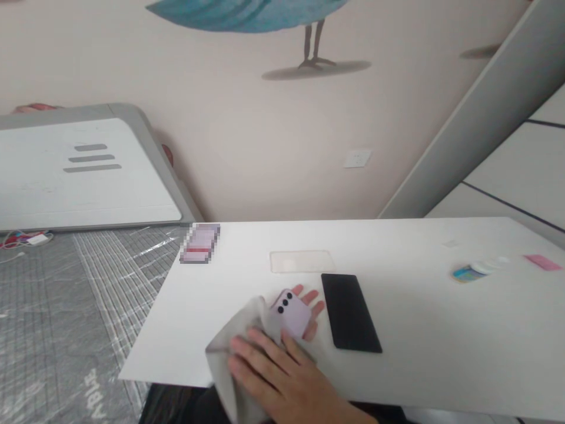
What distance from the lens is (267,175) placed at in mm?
780

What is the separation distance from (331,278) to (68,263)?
3.222 ft

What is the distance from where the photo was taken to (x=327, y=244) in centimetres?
51.2

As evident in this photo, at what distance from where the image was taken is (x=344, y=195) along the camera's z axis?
93.8cm

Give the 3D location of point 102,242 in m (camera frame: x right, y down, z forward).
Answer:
(-0.798, 0.180, 0.701)

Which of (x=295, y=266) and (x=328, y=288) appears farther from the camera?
(x=295, y=266)

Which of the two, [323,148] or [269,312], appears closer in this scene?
[269,312]

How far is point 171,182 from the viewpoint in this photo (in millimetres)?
634

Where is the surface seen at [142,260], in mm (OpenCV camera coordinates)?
(-539, 250, 633)

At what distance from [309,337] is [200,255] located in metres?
0.324

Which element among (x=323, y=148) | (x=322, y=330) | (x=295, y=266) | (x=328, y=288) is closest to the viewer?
(x=322, y=330)

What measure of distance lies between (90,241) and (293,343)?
0.991 meters

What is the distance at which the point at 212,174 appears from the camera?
73.5cm

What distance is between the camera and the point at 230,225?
0.555 metres

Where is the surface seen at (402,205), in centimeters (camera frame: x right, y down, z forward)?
(54.9, -3.7, 99.8)

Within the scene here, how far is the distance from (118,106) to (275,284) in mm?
746

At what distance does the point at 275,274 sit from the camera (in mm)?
433

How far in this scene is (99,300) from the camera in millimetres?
498

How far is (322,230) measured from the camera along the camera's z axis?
1.862ft

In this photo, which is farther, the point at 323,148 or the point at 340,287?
the point at 323,148

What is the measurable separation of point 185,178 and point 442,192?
1.025 m

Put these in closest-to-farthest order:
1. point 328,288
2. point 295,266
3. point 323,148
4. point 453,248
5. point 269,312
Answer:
point 269,312
point 328,288
point 295,266
point 453,248
point 323,148

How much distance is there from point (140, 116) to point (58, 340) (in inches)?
33.91
